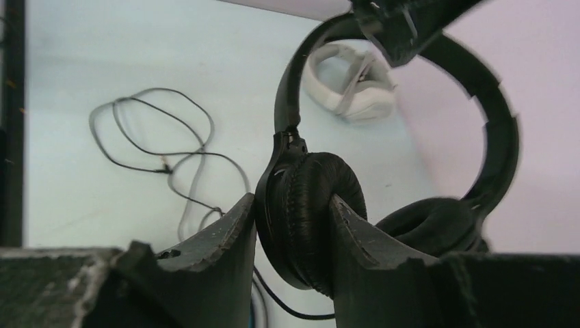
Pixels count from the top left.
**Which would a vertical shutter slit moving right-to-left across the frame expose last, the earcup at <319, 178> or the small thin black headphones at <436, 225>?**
the earcup

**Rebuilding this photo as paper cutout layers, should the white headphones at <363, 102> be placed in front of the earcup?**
no

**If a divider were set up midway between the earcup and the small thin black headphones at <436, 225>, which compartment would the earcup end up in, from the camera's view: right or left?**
left

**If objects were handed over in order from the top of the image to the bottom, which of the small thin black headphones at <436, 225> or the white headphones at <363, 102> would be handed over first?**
the white headphones

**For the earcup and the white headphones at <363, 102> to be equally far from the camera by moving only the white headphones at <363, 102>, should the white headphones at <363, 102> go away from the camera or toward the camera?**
toward the camera

